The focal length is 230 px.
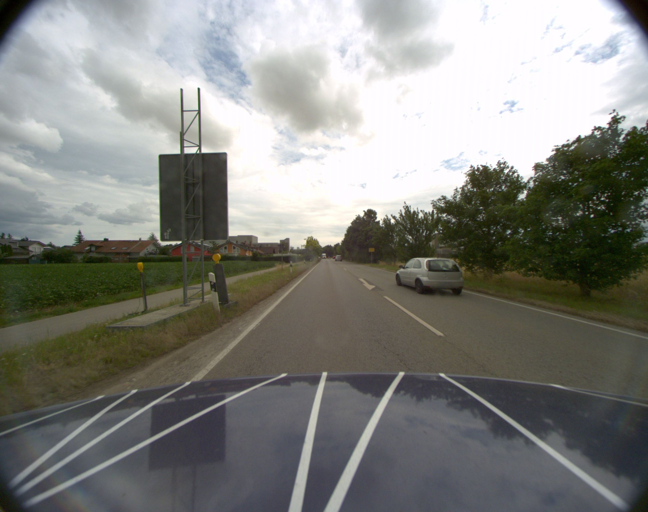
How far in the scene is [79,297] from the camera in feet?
29.2

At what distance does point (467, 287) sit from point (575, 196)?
4.54m

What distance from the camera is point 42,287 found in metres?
9.07

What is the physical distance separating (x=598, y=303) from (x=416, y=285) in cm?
524

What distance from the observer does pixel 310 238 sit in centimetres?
6334

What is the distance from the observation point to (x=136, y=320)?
19.0 ft

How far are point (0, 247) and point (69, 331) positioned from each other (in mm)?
93919

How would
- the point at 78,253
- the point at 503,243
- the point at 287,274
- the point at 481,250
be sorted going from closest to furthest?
the point at 503,243, the point at 481,250, the point at 287,274, the point at 78,253

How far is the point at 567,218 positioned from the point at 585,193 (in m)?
0.84

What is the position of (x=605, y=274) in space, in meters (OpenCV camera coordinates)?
(8.87, 0.51, 7.21)

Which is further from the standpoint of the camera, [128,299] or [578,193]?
[128,299]

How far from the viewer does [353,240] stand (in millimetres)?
45471

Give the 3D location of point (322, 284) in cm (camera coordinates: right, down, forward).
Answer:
(-16, 148, 1302)

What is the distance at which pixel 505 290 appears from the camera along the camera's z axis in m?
9.94

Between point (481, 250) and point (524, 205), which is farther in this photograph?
point (481, 250)

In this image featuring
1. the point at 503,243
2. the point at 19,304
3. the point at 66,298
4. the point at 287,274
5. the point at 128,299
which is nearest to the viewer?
the point at 19,304

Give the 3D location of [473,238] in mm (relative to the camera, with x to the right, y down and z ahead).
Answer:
(7763, -1069, 11937)

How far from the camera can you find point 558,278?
8233 millimetres

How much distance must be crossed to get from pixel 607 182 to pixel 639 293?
5.76 metres

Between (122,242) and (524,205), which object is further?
(122,242)

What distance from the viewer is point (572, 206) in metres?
6.97

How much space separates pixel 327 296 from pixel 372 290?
2.30 meters

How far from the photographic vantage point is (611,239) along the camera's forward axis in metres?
6.69
